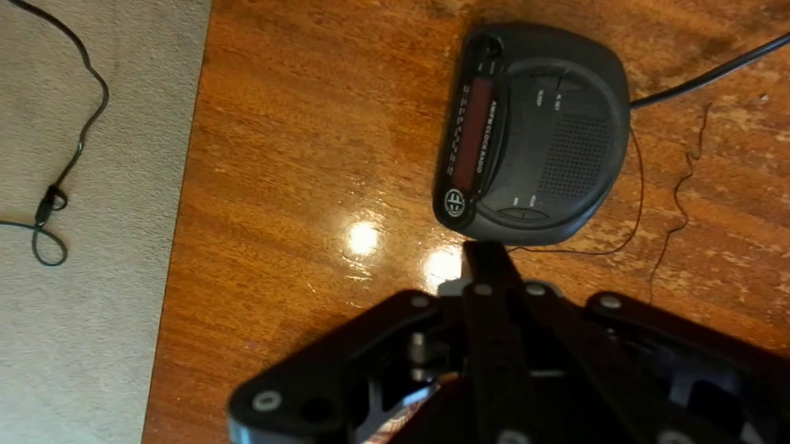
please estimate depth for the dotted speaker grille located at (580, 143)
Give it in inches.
10.5 inches
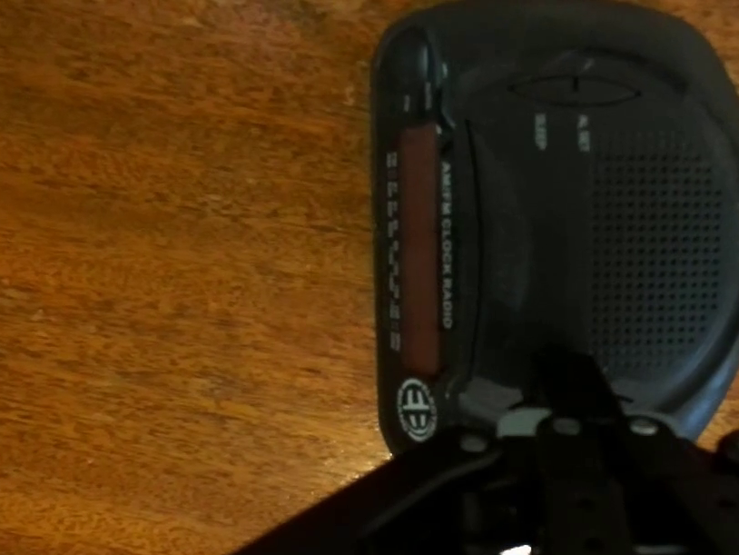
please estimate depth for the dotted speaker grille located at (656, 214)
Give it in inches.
6.7 inches
